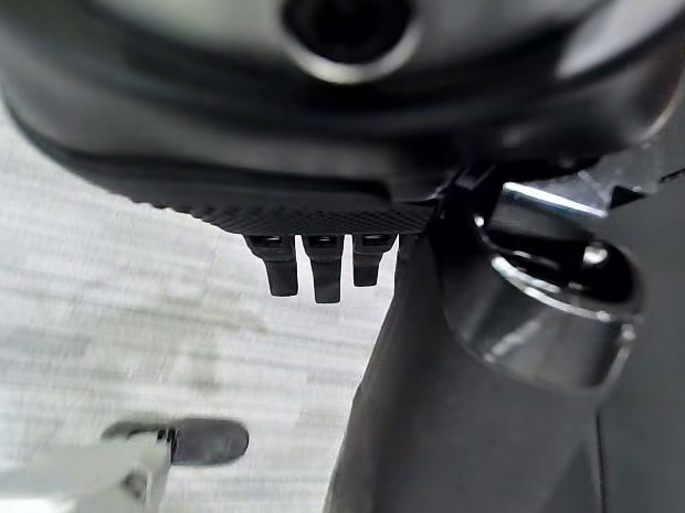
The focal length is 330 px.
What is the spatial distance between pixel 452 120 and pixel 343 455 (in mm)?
87

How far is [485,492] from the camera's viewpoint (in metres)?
0.062

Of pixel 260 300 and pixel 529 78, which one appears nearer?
pixel 529 78

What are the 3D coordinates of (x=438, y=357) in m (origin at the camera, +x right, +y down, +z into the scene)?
(0.018, 0.019, 0.061)

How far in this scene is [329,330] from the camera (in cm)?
61.6

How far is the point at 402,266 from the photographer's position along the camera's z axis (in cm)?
13.2

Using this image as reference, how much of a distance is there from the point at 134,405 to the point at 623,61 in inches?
24.21

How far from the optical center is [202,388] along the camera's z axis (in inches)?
20.85

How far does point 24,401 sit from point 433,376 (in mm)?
606

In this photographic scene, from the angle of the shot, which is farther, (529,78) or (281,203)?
(281,203)

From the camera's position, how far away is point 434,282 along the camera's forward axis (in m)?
0.064

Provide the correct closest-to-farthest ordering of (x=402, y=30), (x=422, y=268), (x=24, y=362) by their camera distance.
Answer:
(x=402, y=30) < (x=422, y=268) < (x=24, y=362)

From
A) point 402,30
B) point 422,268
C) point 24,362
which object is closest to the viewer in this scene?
point 402,30

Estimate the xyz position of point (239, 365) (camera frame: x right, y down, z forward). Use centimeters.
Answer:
(-16.8, 18.0, 55.3)

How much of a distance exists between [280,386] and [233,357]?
9.3cm

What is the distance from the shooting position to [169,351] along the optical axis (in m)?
0.523

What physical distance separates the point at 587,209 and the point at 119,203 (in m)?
0.615

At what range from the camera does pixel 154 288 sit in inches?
20.84

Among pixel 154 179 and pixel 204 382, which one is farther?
pixel 204 382

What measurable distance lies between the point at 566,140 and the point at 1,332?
63.9cm

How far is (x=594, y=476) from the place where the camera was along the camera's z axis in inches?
23.01

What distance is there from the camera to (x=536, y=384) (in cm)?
5.5

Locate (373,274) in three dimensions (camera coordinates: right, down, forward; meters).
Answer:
(0.017, 0.009, 0.171)
